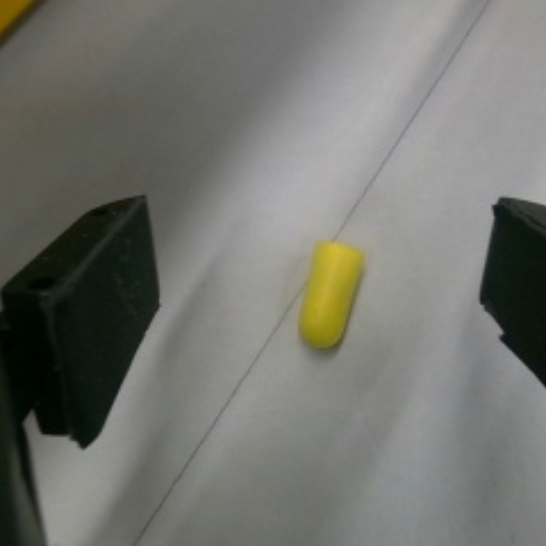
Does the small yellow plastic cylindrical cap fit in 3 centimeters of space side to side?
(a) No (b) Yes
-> b
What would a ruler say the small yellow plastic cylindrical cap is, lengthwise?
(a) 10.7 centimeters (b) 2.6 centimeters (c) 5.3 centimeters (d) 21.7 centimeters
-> b
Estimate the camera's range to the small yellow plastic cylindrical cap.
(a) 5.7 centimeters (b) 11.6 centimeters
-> b
